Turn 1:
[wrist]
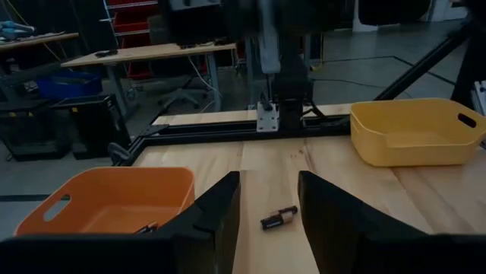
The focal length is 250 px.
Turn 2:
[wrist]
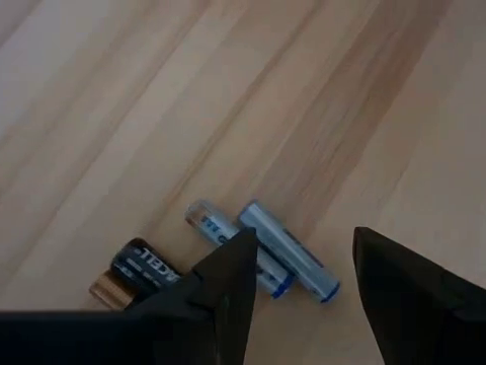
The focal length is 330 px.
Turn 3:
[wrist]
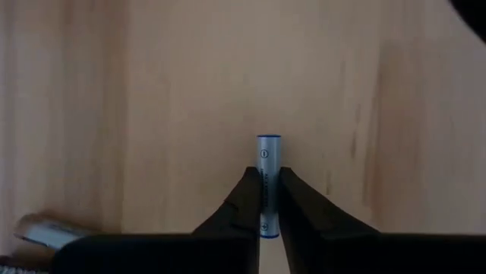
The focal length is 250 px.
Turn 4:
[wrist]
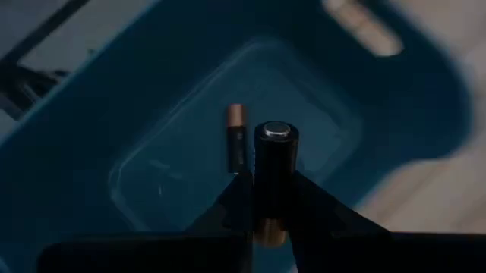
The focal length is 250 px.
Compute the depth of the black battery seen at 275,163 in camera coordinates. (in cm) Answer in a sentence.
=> From the viewpoint of this photo, the black battery seen at 275,163 is 8cm away.
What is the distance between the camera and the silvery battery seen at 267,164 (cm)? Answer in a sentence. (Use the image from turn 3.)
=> Looking through the camera, the silvery battery seen at 267,164 is about 9cm away.
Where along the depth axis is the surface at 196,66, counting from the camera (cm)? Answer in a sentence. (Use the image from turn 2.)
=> The z-distance from the camera to the surface at 196,66 is 14cm.
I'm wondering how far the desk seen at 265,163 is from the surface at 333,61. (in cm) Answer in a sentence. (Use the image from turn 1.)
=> The segment joining the surface at 333,61 and the desk seen at 265,163 has a length of 412cm.
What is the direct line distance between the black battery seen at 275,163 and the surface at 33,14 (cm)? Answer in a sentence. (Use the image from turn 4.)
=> The direct distance between the black battery seen at 275,163 and the surface at 33,14 works out to 26cm.
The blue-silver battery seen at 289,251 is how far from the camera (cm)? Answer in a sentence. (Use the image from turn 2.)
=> The blue-silver battery seen at 289,251 has a depth from the camera of 11cm.
